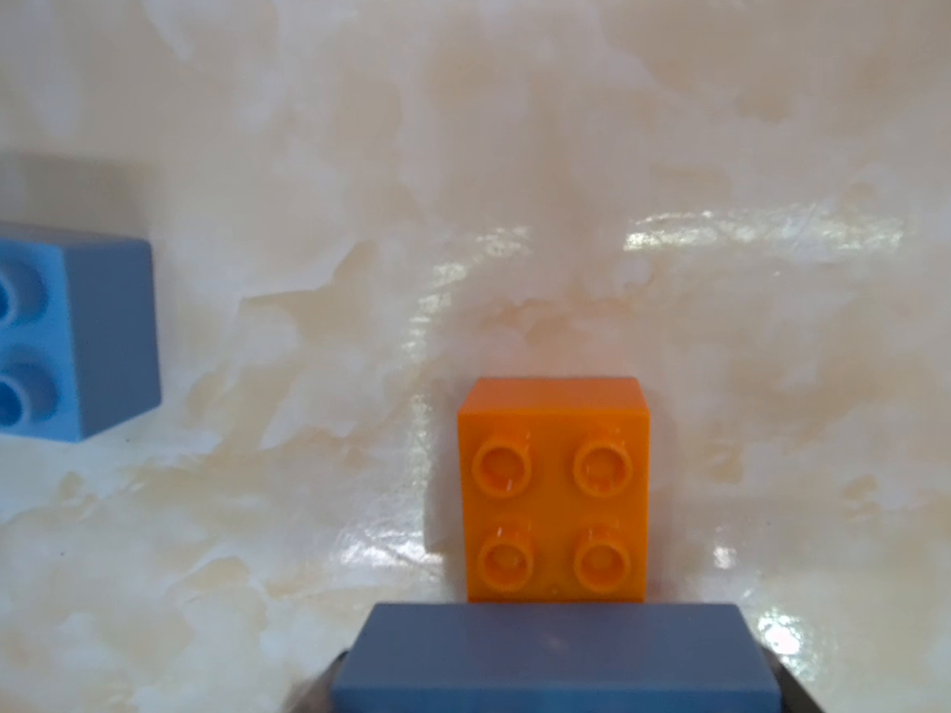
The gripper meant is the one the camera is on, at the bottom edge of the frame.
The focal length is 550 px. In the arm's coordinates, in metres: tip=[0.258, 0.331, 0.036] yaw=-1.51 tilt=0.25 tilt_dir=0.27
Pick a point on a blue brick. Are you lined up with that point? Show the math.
Blue brick: at (558, 712)
Going straight down, the gripper lands at: (544, 694)
Gap right in the picture ≈ 0.003 m
Gap up in the picture ≈ 0.012 m (measured parallel to the ground, though from here the point appears below the landing spot)
Picture right, in the arm's axes = (cos(yaw), sin(yaw)) = (cos(-1.51), sin(-1.51)) = (0.061, -0.998)
Picture up, in the arm's axes = (-sin(yaw), cos(yaw)) = (0.998, 0.061)
Move = gap right × picture right + gap up × picture up = 0.003 × (0.061, -0.998) + 0.012 × (0.998, 0.061) = (0.012, -0.002) m
Goal = tip + move = (0.258, 0.331) + (0.012, -0.002) = (0.270, 0.329) m
Length of the move = √(0.012² + (-0.002)²) = 0.012 m
Lined up (within 0.02 m)? 0.012 < 0.02, so yes
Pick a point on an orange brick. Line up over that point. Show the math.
Orange brick: at (554, 492)
Going straight down, the gripper lands at: (544, 694)
Gap right in the picture ≈ 0.001 m
Gap up in the picture ≈ 0.033 m
Picture right, in the arm's axes = (cos(yaw), sin(yaw)) = (cos(-1.51), sin(-1.51)) = (0.061, -0.998)
Picture up, in the arm's axes = (-sin(yaw), cos(yaw)) = (0.998, 0.061)
Move = gap right × picture right + gap up × picture up = 0.001 × (0.061, -0.998) + 0.033 × (0.998, 0.061) = (0.033, 0.001) m
Goal = tip + move = (0.258, 0.331) + (0.033, 0.001) = (0.291, 0.332) m
Length of the move = √(0.033² + 0.001²) = 0.033 m
Lined up to begin with (within 0.02 m)? 0.033 ≥ 0.02, so no
